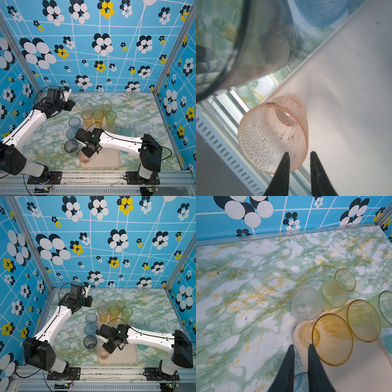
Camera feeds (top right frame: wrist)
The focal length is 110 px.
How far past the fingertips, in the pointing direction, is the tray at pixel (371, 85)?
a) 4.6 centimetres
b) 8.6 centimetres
b)
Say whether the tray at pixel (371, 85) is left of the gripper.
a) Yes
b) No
b)
